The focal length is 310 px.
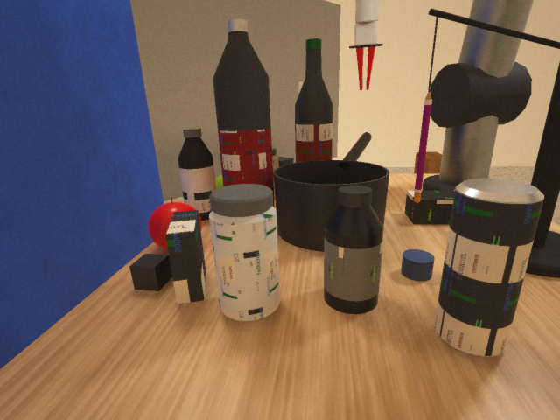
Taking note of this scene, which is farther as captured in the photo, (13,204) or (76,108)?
(76,108)

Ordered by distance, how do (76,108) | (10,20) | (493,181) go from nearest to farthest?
(493,181), (10,20), (76,108)

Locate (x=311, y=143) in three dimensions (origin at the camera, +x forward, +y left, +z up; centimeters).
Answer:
(61.7, -6.1, 13.1)

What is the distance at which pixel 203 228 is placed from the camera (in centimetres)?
52.2

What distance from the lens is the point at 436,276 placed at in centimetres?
36.1

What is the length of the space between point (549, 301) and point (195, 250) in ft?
1.161

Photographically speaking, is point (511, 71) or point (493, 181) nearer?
point (493, 181)

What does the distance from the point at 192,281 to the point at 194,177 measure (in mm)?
252

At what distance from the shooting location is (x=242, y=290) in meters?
0.279

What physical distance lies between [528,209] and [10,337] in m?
0.695

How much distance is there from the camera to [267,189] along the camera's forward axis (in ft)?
0.928

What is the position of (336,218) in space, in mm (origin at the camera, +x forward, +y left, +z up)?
(290, -52, -8)

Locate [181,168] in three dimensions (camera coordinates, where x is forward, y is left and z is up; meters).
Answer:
(0.535, 0.168, 0.071)

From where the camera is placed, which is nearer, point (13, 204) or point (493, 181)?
point (493, 181)

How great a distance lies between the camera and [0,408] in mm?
221

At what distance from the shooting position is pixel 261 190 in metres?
0.281

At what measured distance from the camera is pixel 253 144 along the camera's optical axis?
490 millimetres

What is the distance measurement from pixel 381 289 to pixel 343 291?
6.6cm

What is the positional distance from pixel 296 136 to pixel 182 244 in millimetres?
399

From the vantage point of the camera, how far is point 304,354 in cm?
25.7

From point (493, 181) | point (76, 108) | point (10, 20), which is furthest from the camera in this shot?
point (76, 108)

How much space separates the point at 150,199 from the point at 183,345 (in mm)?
706

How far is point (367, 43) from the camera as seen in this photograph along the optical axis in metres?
0.900
